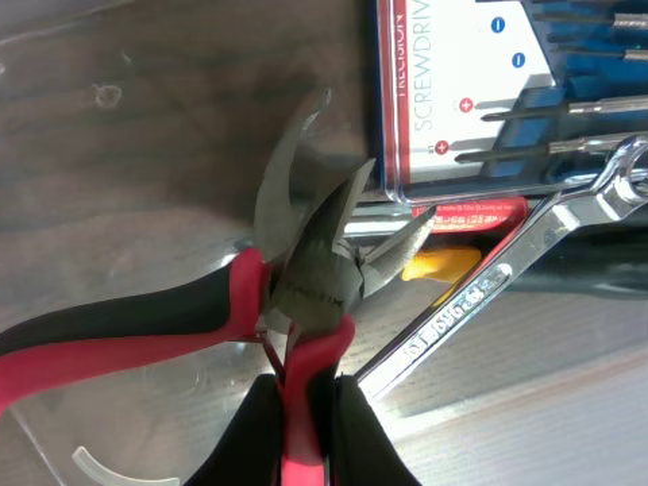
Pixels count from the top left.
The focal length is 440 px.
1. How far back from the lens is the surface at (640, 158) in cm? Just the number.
10.9
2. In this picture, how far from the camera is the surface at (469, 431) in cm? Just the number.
17.3
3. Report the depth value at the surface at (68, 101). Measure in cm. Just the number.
11.6
